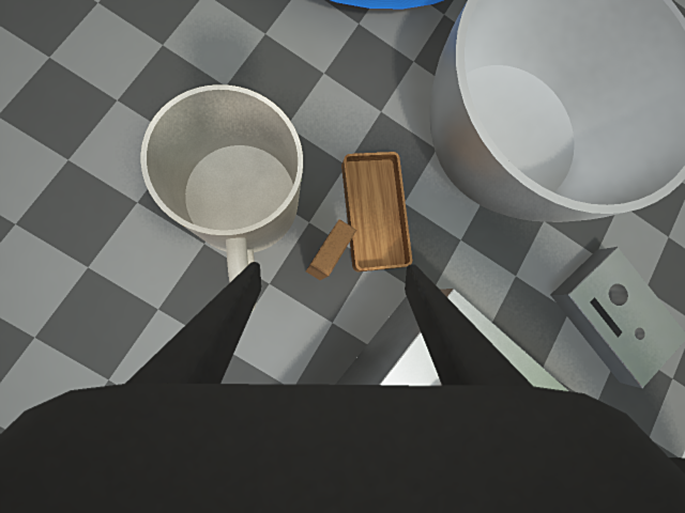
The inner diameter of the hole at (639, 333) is 0.9 cm.
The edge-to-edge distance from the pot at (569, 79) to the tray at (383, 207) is 2.5 cm.
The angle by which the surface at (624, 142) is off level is 74 degrees.
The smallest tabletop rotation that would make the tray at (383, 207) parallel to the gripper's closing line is 83 degrees.
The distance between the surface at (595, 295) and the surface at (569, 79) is 16.4 cm.
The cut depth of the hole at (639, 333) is 0.5 cm.
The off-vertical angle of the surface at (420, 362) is 90 degrees.
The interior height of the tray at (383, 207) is 1.0 cm.
